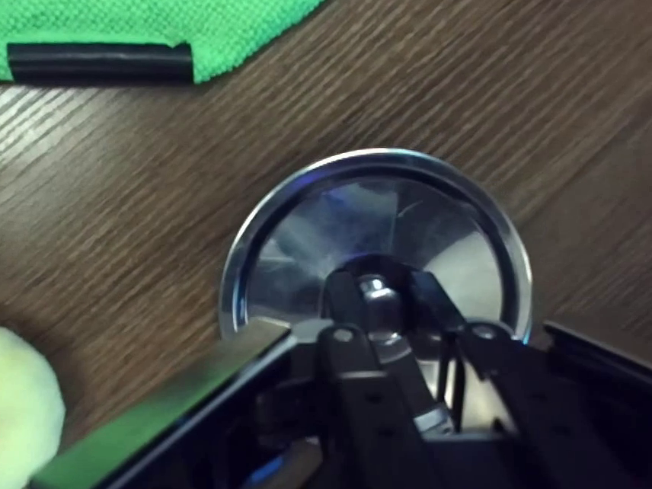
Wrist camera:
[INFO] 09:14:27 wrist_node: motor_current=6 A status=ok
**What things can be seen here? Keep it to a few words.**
Shiny round lid, green cloth, black strip, pale rounded object, dark gripper

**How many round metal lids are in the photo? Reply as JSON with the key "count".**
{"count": 1}

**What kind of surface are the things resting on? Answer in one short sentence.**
They are on a brown surface with a wood grain.

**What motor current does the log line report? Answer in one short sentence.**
The log line reports a motor current of 6 A.

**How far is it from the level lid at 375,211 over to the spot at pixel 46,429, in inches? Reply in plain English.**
distance from the level lid at 375,211 to the spot at pixel 46,429 is roughly 4.7 in

